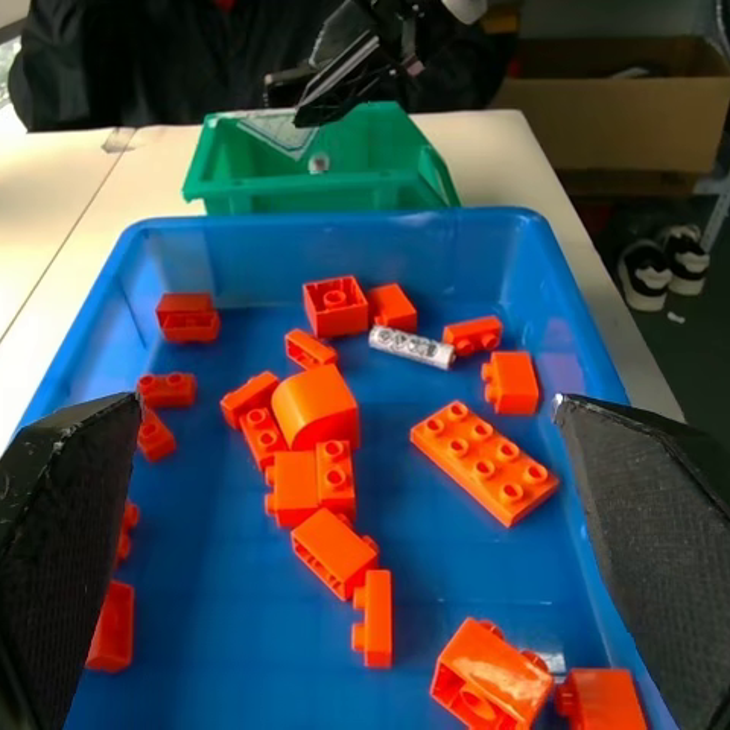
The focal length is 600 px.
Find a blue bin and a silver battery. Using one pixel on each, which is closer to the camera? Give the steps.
Blue bin: at (242, 637), depth ≈ 22.2 cm
Silver battery: at (391, 341), depth ≈ 32.1 cm
Compare the depths: 22.2 < 32.1
Closer to the camera: blue bin
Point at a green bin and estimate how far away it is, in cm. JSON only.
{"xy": [253, 158], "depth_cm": 44.2}
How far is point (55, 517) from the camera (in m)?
0.067
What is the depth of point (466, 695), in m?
0.190
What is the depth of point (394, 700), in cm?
20.2
